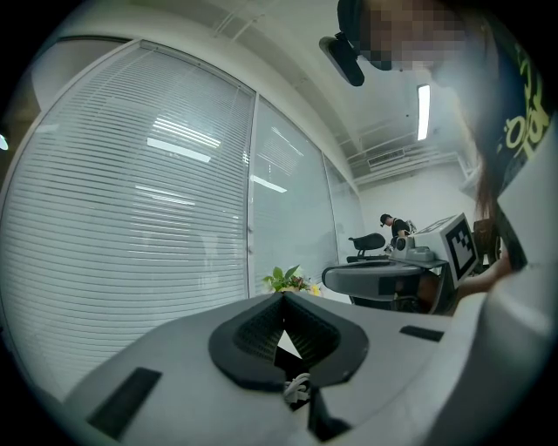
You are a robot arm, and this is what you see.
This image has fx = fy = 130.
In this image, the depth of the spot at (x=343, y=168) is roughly 2.46 m.
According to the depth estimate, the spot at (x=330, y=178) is 1.63 m from the camera.
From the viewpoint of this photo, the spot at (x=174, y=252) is 0.38 m away.
